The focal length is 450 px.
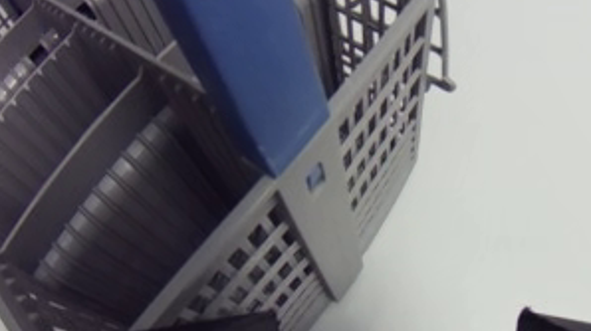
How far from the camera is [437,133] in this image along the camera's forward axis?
224 millimetres

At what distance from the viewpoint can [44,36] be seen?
184 mm

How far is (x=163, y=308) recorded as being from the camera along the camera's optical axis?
0.089 meters

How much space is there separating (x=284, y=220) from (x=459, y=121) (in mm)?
149

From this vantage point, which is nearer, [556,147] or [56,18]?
[56,18]

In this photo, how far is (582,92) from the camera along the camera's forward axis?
0.722ft

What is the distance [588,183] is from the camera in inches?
7.59

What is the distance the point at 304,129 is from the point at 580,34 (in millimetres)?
245

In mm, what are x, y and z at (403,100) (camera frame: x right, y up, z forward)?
(35, 22, 144)

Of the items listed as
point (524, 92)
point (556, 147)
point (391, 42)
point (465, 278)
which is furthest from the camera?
point (524, 92)

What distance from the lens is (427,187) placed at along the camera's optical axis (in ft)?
0.690

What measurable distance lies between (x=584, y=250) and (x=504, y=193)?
4.9 centimetres

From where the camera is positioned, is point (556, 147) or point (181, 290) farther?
point (556, 147)

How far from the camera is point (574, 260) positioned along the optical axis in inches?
6.92

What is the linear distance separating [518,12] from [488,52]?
0.047 metres

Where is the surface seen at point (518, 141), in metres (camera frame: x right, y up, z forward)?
(0.114, 0.014, 0.212)

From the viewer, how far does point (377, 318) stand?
7.26 inches

